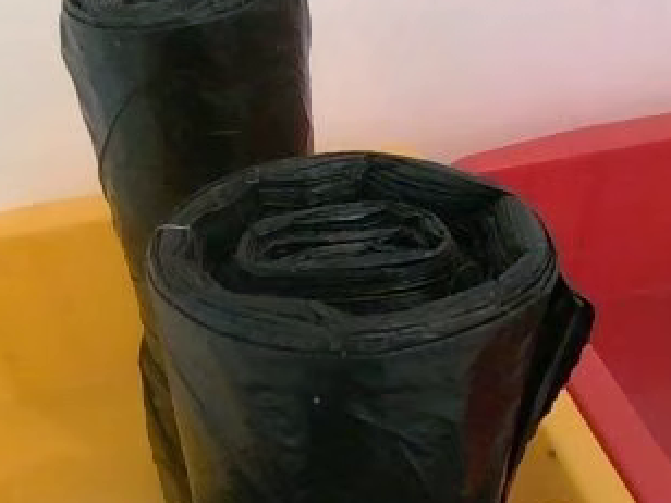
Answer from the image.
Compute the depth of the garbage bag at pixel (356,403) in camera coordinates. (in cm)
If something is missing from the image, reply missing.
9.6 cm.
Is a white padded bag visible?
No.
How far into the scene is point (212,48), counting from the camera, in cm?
15.7 cm.
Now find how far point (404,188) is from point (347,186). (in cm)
0.8 cm.
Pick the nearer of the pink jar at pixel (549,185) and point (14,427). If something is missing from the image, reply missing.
missing
